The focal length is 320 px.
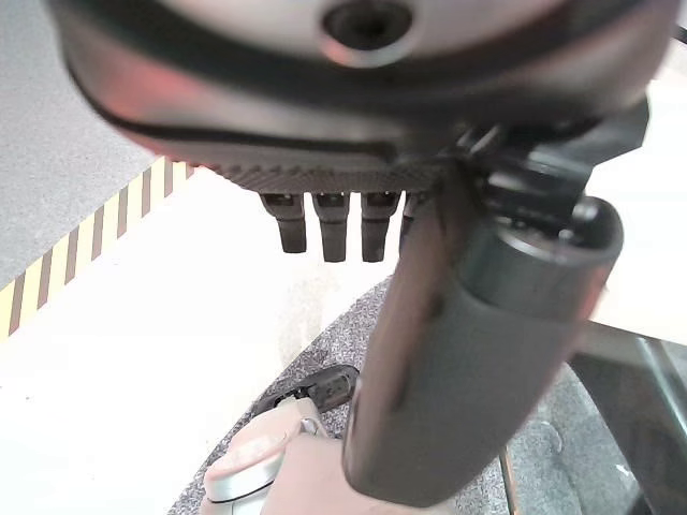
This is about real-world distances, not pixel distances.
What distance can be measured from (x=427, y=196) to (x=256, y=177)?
0.039m

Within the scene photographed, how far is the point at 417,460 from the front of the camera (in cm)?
8.4

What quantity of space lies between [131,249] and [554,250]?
80.1 cm

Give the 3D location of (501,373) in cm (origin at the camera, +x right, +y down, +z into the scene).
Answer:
(2.7, 1.9, 6.2)

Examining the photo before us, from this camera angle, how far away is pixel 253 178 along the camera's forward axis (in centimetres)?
7.4

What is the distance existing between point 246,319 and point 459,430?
0.628 metres

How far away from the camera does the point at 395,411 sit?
76 millimetres

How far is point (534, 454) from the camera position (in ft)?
1.970

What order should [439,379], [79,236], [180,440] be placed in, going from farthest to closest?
[79,236]
[180,440]
[439,379]

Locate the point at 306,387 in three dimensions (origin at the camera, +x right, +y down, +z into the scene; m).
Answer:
(-0.097, 0.205, 0.585)

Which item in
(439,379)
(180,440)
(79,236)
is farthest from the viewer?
(79,236)

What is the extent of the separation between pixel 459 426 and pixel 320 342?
0.585m

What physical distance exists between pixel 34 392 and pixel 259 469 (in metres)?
0.614

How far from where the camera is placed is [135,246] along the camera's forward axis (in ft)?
2.212

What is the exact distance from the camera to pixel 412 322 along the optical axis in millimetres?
66

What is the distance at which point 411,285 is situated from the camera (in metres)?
0.068

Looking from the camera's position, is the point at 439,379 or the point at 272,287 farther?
the point at 272,287

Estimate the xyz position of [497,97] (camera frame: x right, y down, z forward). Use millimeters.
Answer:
(20, -26, 49)

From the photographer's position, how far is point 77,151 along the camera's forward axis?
881 mm

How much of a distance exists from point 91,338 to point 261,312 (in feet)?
1.038

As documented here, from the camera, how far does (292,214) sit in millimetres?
133

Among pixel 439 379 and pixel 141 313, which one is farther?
pixel 141 313
